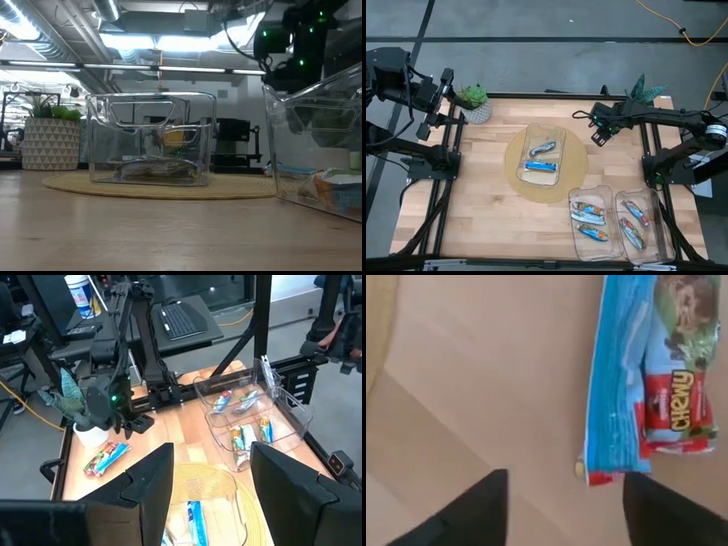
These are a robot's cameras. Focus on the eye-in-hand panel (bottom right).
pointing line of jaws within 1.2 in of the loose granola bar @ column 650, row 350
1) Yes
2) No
2
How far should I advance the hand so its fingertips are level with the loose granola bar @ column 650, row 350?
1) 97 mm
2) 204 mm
1
